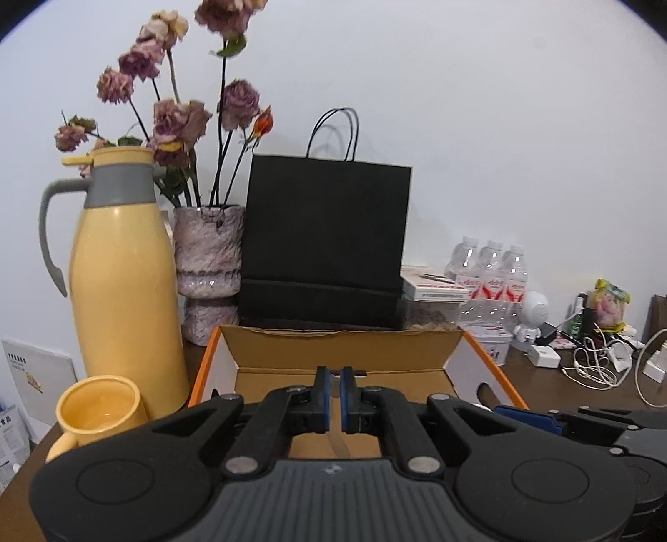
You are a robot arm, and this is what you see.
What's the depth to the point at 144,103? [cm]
44.8

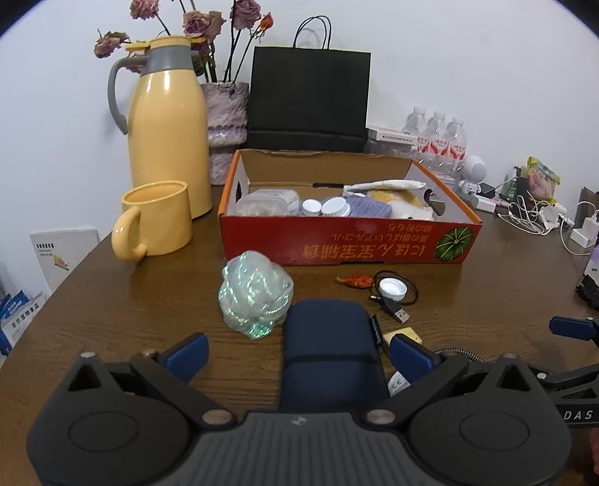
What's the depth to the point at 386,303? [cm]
26.1

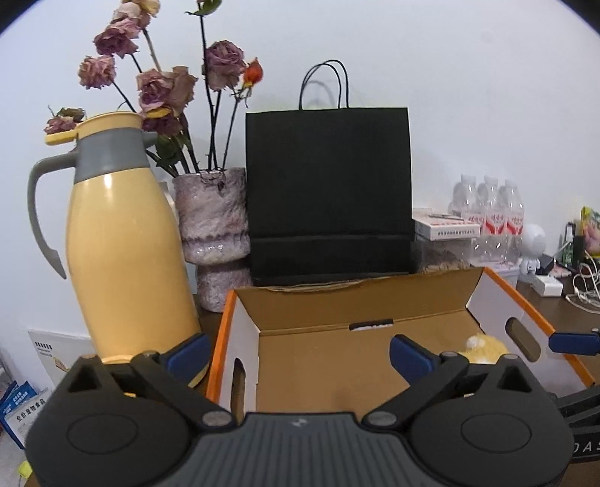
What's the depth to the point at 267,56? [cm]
45.2

